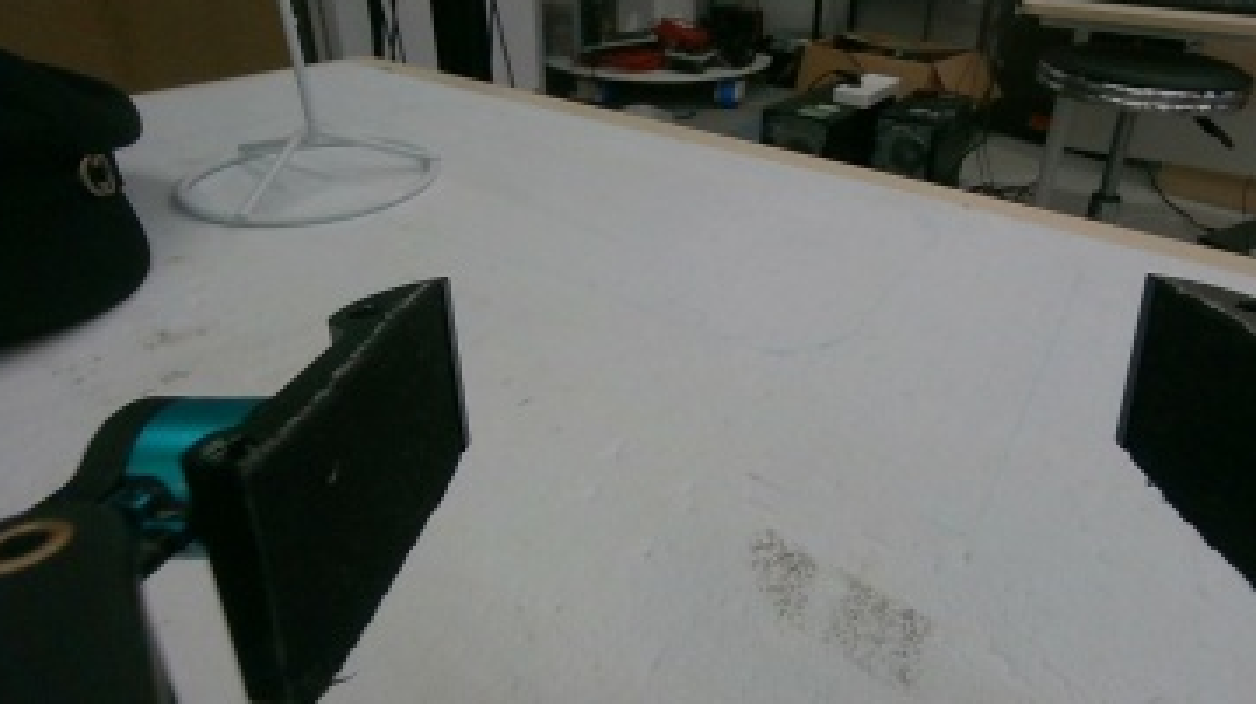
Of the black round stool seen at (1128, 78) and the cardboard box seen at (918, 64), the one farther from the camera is the cardboard box.
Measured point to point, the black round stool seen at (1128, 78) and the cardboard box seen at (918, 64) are 1391 millimetres apart.
